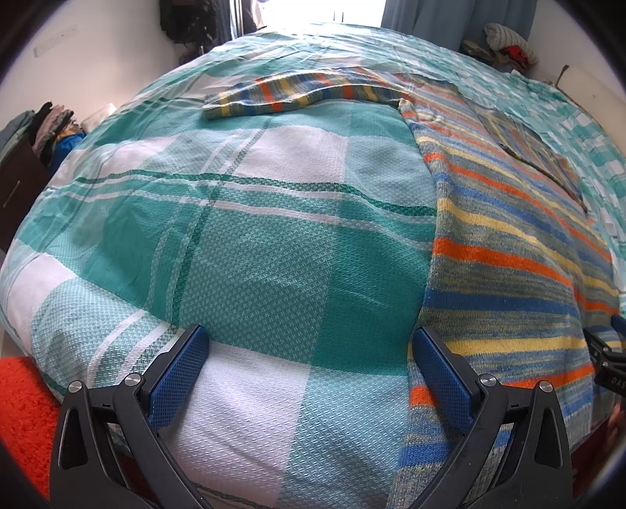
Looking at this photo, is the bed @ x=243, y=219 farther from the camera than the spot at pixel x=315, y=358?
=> Yes.
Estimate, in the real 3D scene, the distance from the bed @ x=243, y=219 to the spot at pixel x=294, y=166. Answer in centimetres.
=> ~5.2cm.
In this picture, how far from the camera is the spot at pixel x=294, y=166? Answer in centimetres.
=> ~14.5cm.
